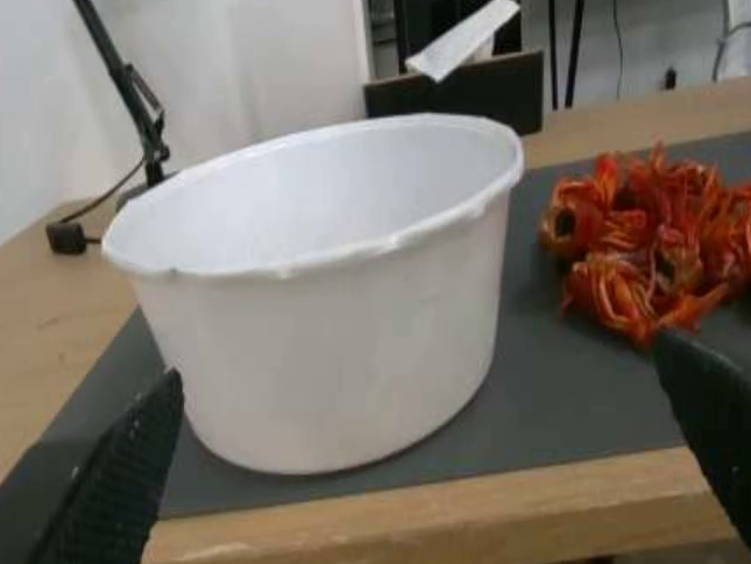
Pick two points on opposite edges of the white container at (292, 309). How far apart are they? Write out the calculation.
Physical size ~ 16.7 cm
Endpoints: (161, 350), (503, 244)
Size in the image = sqrt((503 - 161)**2 + (350 - 244)**2) = 358 px
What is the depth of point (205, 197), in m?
0.383
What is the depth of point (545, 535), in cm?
24.3
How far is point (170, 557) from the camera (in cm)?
25.1
